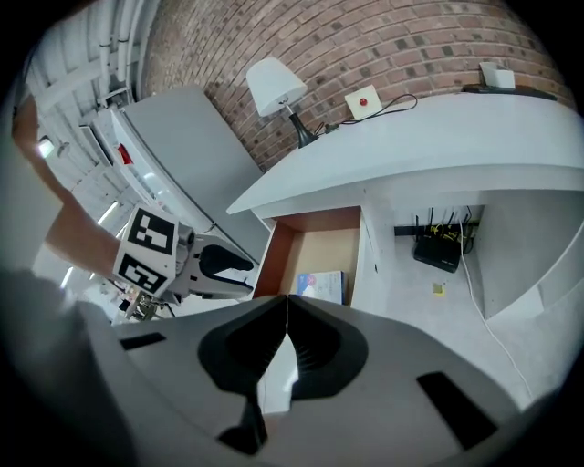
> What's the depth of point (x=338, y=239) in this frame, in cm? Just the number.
39.8
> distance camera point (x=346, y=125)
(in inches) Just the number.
16.1
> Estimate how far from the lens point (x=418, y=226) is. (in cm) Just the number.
61.1
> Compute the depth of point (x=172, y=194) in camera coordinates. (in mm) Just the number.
534
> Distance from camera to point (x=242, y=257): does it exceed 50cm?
No.
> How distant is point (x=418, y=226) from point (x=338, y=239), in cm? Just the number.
61.7
